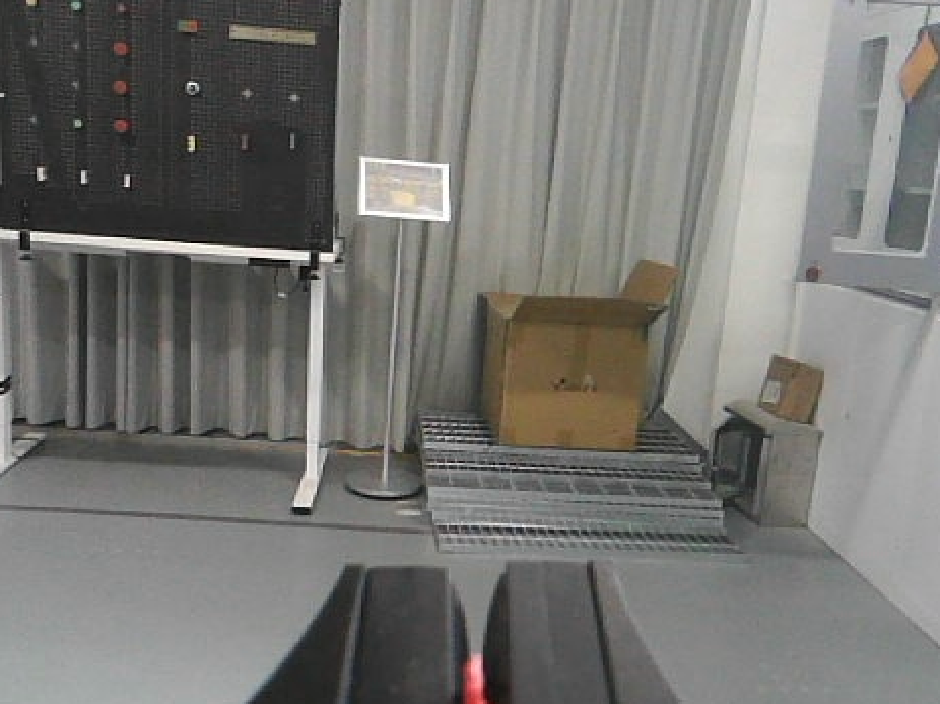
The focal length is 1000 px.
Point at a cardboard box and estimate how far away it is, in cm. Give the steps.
Pixel: (790, 390)
Edge pixels: (766, 381), (818, 399)
Apparent span = sqrt((818 - 766)^2 + (399 - 381)^2) = 55 px
True span: about 18.8 cm
Depth = focal length * true span / apparent span = 1000 * 18.8 / 55 = 341.8 cm
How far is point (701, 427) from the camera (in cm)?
397.2
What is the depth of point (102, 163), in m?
2.961
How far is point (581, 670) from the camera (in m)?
0.099
